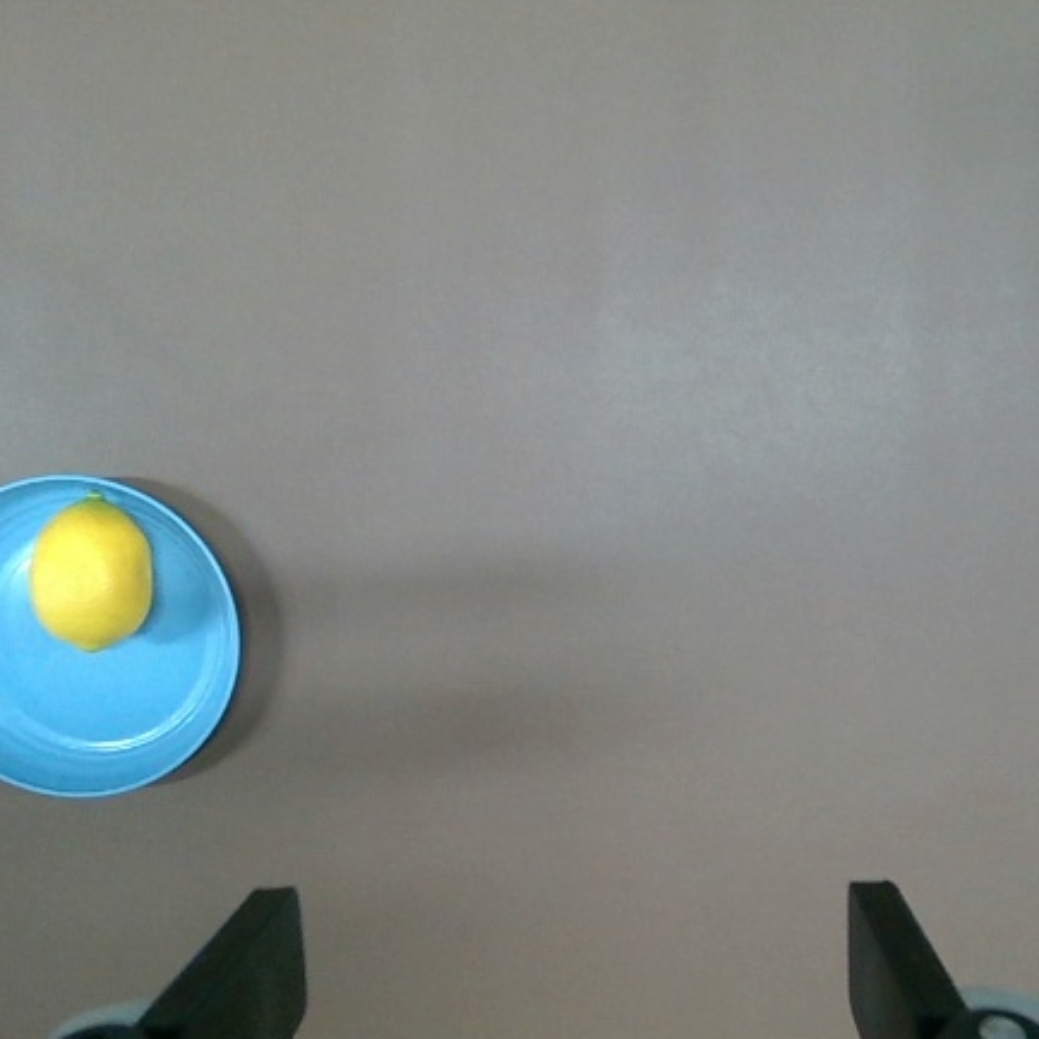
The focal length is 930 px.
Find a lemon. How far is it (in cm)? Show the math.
Location: (92, 560)
Edges: (44, 529), (139, 624)
Apparent span = sqrt((139 - 44)^2 + (624 - 529)^2) = 134 px
Real span: about 7.3 cm
Depth = focal length * real span / apparent span = 930 * 7.3 / 134 = 50.7 cm
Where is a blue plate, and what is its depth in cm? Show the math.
Location: (61, 721)
Edges: (71, 476), (71, 795)
Apparent span = 795 - 476 = 319 px
Real span: about 19.6 cm
Depth = focal length * real span / apparent span = 930 * 19.6 / 319 = 57.1 cm
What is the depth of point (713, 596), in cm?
59.6
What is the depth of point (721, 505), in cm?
59.1
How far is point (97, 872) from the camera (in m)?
0.596
